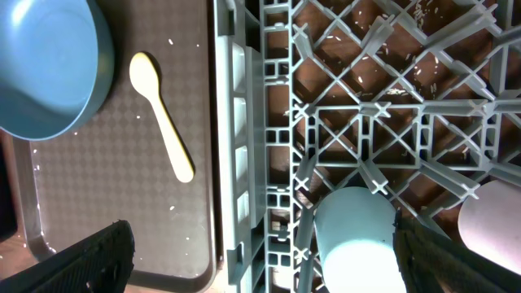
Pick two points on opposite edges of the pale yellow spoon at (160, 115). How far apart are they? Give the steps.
Physical size ≈ 15.9 cm
Opposite edges: (134, 55), (189, 180)
Apparent size = √((189 − 134)² + (180 − 55)²) = 137 px
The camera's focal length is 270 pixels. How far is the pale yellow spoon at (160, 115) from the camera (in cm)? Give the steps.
Distance from the camera = focal length × physical size ÷ apparent size = 270 × 15.9 ÷ 137 = 31.3 cm
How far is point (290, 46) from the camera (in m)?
0.25
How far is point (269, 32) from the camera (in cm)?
26.2
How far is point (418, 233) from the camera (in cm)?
8.2
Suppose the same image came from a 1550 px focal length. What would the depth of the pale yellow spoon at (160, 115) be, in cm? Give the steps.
Distance from the camera = focal length × physical size ÷ apparent size = 1550 × 15.9 ÷ 137 = 179.9 cm
